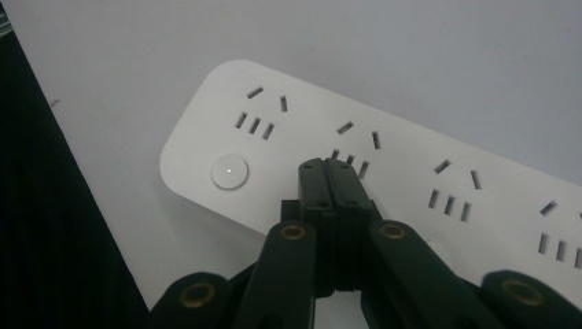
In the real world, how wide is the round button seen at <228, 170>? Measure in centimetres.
roughly 1.4 centimetres

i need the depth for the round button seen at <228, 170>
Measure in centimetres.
roughly 12.0 centimetres

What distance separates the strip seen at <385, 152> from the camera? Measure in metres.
roughly 0.123 metres

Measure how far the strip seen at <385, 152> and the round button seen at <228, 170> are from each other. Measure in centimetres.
roughly 6.4 centimetres

